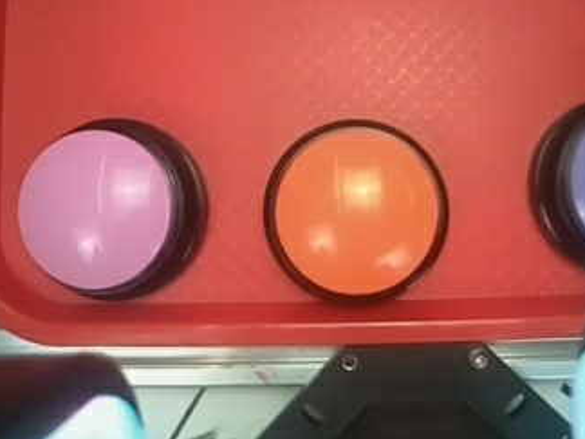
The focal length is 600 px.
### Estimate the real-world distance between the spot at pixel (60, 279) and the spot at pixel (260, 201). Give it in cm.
It's about 9.7 cm.

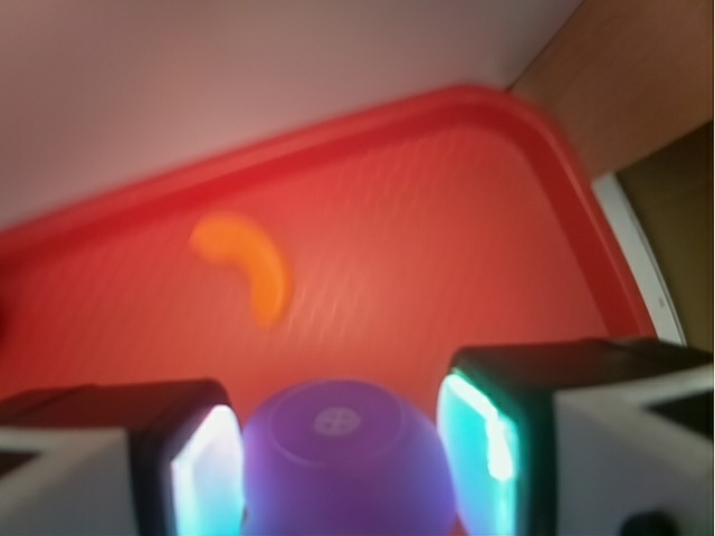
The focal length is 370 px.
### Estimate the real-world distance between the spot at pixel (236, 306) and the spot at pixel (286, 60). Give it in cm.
It's about 11.0 cm.

